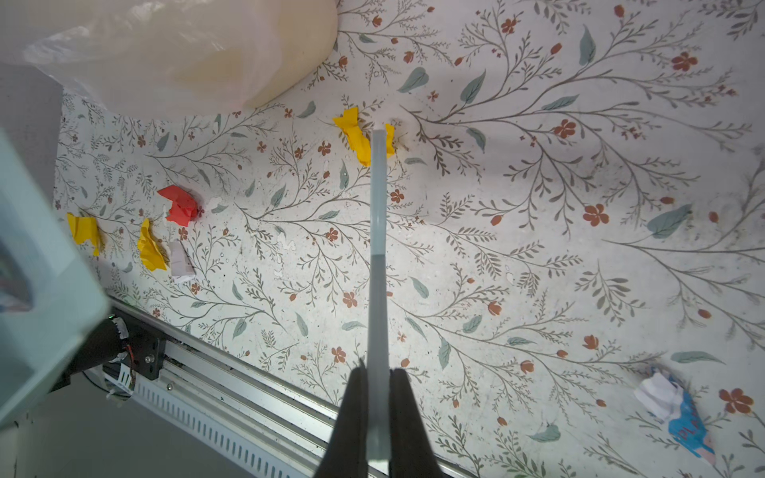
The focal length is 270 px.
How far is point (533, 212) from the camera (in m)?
0.248
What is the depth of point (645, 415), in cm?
22.3
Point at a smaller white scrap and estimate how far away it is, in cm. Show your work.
Pixel: (181, 269)
Edge pixels: (173, 241), (185, 281)
Span in the image = √((185 − 173)² + (281 − 241)²) = 42 px
Real span ≈ 5.8 cm
Depth = focal length × real span ÷ span in the image = 270 × 5.8 ÷ 42 = 37.3 cm
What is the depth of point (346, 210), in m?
0.309
